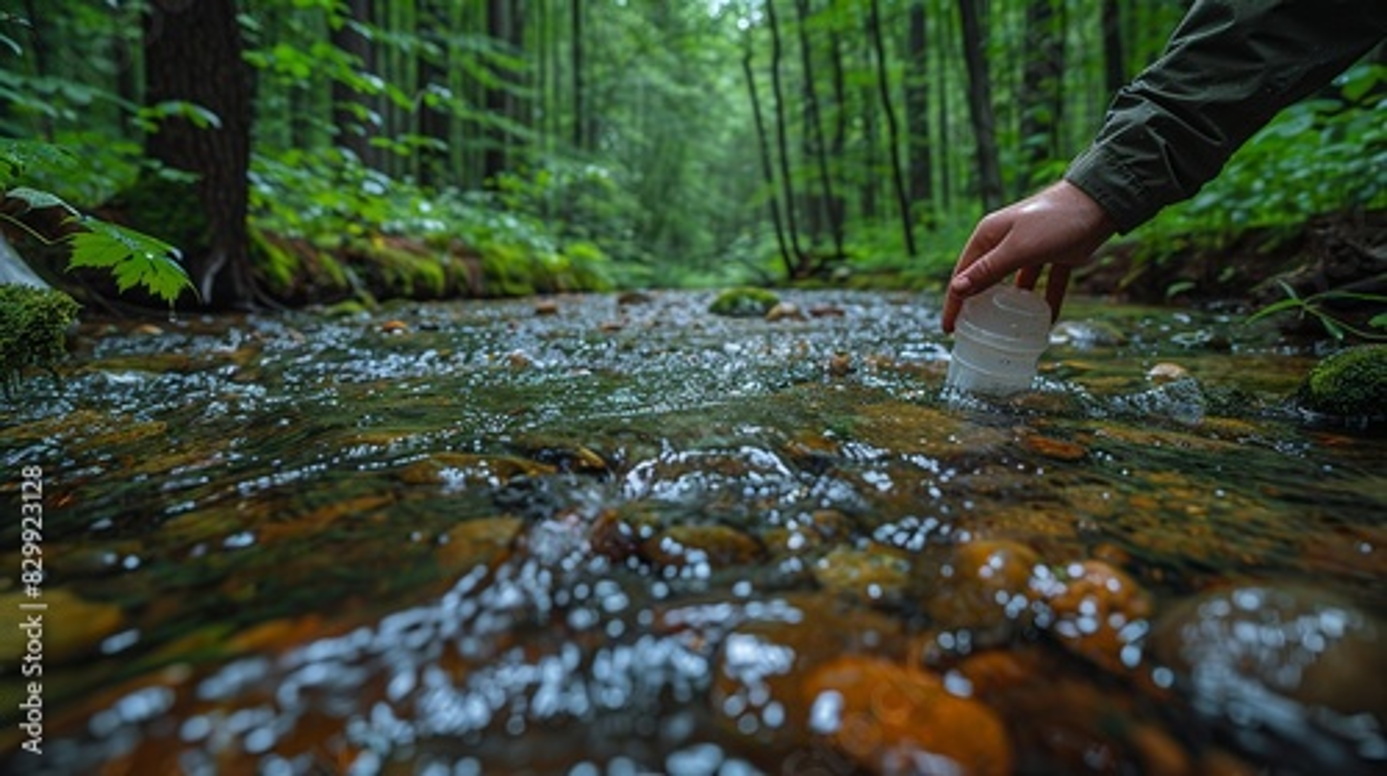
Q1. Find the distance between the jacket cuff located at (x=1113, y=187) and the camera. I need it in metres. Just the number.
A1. 0.664

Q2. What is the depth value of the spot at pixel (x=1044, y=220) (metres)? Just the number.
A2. 0.666

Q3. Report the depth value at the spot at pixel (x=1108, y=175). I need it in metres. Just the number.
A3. 0.665

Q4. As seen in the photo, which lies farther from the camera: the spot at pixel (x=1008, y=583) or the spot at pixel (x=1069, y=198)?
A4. spot at pixel (x=1069, y=198)

